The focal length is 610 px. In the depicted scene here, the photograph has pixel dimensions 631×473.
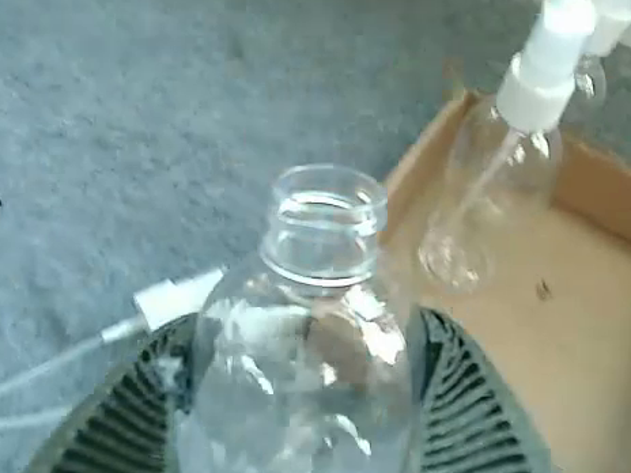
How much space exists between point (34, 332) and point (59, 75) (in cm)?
15.9

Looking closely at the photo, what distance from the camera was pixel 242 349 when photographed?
0.109 m

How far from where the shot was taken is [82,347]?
0.858 ft

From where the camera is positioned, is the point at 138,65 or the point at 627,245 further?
the point at 138,65

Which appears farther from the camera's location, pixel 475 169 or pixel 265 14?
pixel 265 14

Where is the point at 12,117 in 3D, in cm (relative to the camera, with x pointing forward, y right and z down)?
(32.8, -16.1, -6.4)

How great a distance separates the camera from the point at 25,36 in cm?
36.4

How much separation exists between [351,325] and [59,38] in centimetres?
33.2

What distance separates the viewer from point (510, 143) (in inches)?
8.93

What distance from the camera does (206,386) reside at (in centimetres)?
11.0

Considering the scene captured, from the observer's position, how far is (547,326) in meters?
0.284

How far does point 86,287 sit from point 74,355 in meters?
0.032

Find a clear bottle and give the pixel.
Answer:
(309, 347)

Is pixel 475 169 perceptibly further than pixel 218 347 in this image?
Yes

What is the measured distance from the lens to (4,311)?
26.7cm

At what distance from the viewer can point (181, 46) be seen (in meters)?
0.370

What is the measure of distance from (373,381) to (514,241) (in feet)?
0.729

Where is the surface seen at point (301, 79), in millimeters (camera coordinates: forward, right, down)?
(364, -9, -94)
